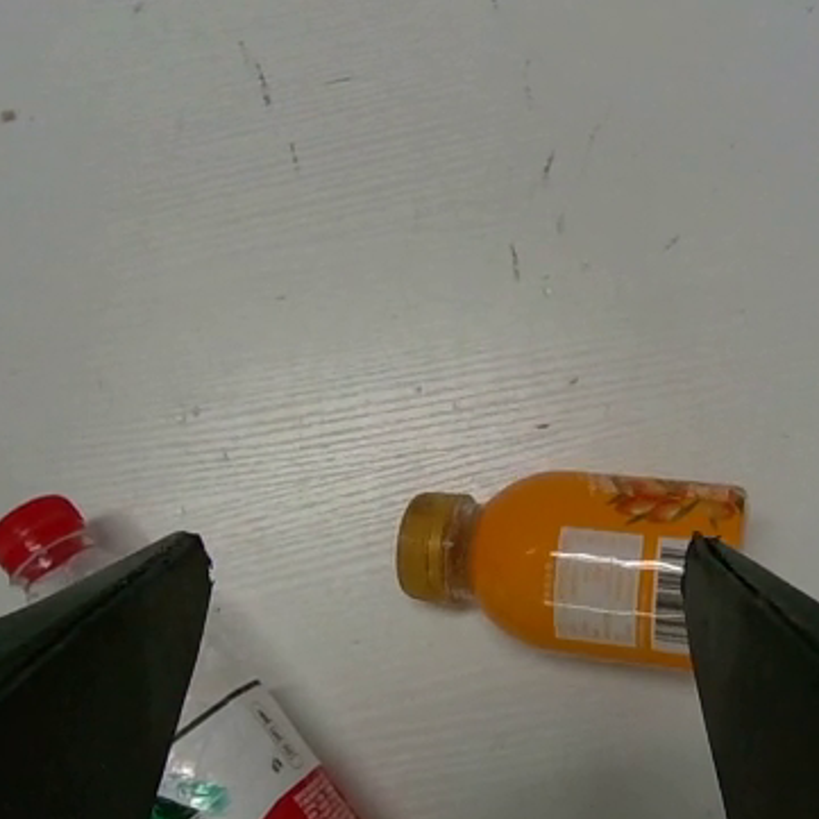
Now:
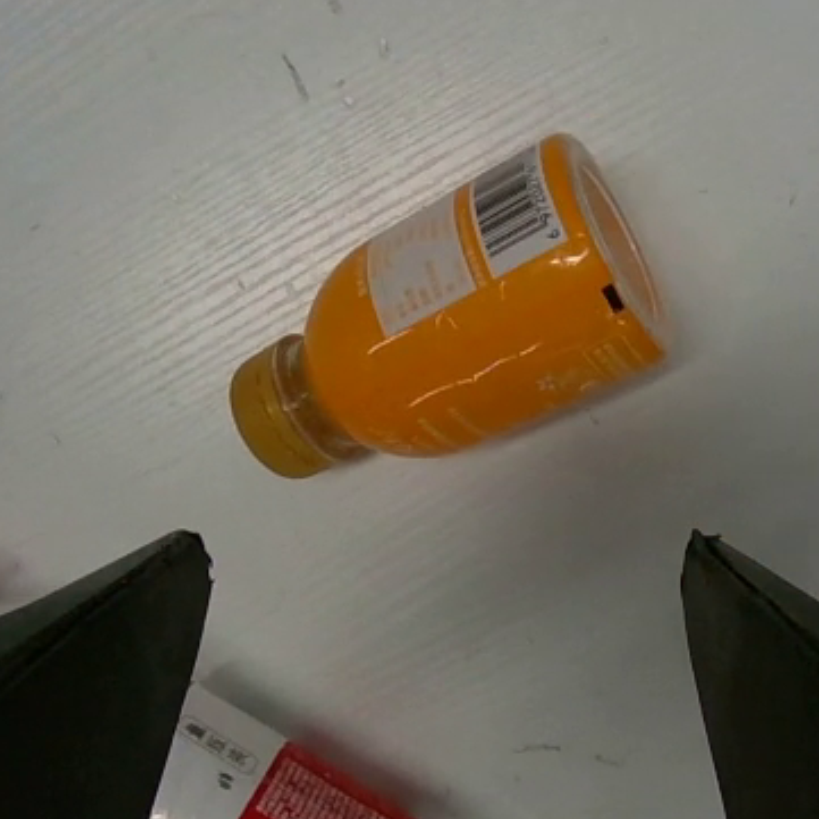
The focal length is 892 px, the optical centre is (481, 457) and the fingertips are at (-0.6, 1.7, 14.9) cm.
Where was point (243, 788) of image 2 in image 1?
[288, 778]
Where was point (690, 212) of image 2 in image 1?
[772, 448]
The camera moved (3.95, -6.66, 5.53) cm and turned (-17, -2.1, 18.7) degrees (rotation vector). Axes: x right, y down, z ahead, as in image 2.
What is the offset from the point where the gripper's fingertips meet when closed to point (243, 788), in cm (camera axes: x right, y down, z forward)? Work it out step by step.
Match in image 1: (288, 778)
Lens distortion: small
With the camera's turn undone = (288, 778) rotated by (17, 2.1, -18.7) degrees = (397, 540)
Parallax in y = 540 - 788 = -248 px
Pixels from centre = 540 - 457 = 83 px
Depth = (focal length × move down - pixels from centre × move ahead) / parallax = (892 × (-6.66) - 83 × 5.53) / (-248) = (-5940.72 - 458.99) / (-248) = -6399.71 / (-248) = 25.8 cm
Right of the camera = (x - centre x) × depth / focal length = (243 - 481) × 25.8 / 892 = -6.9 cm
Down from the camera = (y - centre y) × depth / focal length = (788 - 457) × 25.8 / 892 = 9.6 cm
Offset = (right, down, depth) - fingertips = (-6.9, 9.6, 25.8) - (-0.6, 1.7, 14.9) = (-6.3, 7.9, 10.9) cm
Between the fingers? no
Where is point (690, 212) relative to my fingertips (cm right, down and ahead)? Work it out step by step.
Match in image 1: (772, 448)
Lens distortion: small
With the camera's turn undone = (772, 448) rotated by (17, 2.1, -18.7) degrees = (764, 68)
Parallax in y = 68 - 212 = -144 px
Pixels from centre = 68 - 457 = -389 px
Depth = (focal length × move down - pixels from centre × move ahead) / parallax = (892 × (-6.66) - (-389) × 5.53) / (-144) = (-5940.72 - (-2151.17)) / (-144) = -3789.55 / (-144) = 26.3 cm
Right of the camera = (x - centre x) × depth / focal length = (690 - 481) × 26.3 / 892 = 6.2 cm
Down from the camera = (y - centre y) × depth / focal length = (212 - 457) × 26.3 / 892 = -7.2 cm
Offset = (right, down, depth) - fingertips = (6.2, -7.2, 26.3) - (-0.6, 1.7, 14.9) = (6.8, -8.9, 11.4) cm
Between the fingers? no
